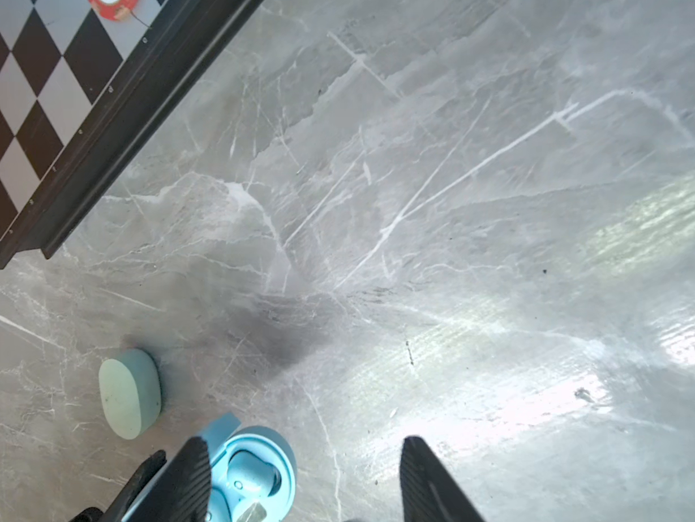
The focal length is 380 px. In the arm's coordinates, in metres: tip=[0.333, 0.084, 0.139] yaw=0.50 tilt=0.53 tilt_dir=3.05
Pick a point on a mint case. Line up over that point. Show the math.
Mint case: at (129, 391)
Going straight down, the gripper lands at: (402, 296)
Offset right in the image ~ -0.183 m
Offset up in the image ~ -0.083 m
Image right, in the arm's axes = (cos(yaw), sin(yaw)) = (cos(0.50), sin(0.50)) = (0.878, 0.479)
Image up, in the arm's axes = (-sin(yaw), cos(yaw)) = (-0.479, 0.878)
Move = offset right * image right + offset up * image up = -0.183 * (0.878, 0.479) + (-0.083) * (-0.479, 0.878) = (-0.121, -0.161) m
Goal = tip + move = (0.333, 0.084) + (-0.121, -0.161) = (0.212, -0.077) m
Length of the move = sqrt((-0.121)**2 + (-0.161)**2) = 0.201 m
Lined up already (within 0.02 m)? 0.201 >= 0.02, so no
